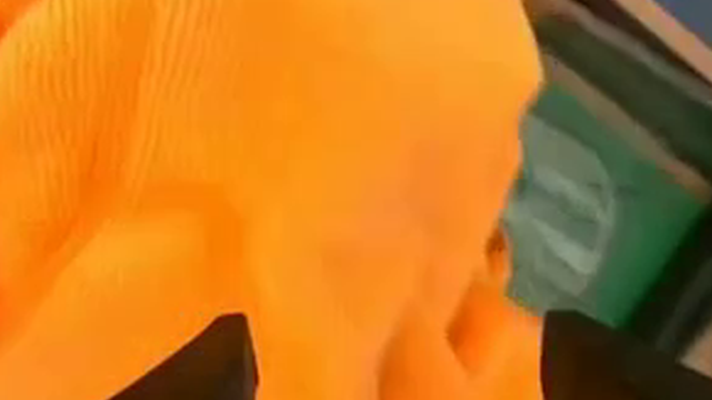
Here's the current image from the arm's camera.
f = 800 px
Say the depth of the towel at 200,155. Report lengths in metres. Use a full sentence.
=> The towel at 200,155 lies at roughly 0.142 metres from the camera.
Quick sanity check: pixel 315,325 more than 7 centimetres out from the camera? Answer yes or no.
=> Yes.
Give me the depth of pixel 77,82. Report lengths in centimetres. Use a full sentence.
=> Pixel 77,82 lies at roughly 14.3 centimetres from the camera.
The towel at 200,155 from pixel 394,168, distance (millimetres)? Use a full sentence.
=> The vector from the towel at 200,155 to pixel 394,168 has a length of 36 millimetres.
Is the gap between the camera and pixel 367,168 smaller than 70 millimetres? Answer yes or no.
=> No.
